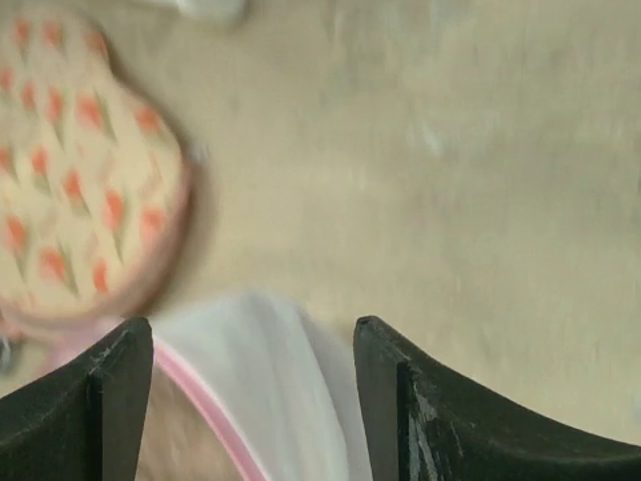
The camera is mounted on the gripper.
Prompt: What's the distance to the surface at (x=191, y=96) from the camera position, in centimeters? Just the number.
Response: 41.4

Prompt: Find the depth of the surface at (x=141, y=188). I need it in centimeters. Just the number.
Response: 36.5

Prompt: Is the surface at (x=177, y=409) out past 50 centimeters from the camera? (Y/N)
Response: N

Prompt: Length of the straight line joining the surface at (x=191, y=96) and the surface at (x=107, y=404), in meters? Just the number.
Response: 0.347

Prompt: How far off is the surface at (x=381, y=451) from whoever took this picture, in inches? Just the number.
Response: 4.7

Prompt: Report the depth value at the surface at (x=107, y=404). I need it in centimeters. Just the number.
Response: 9.8

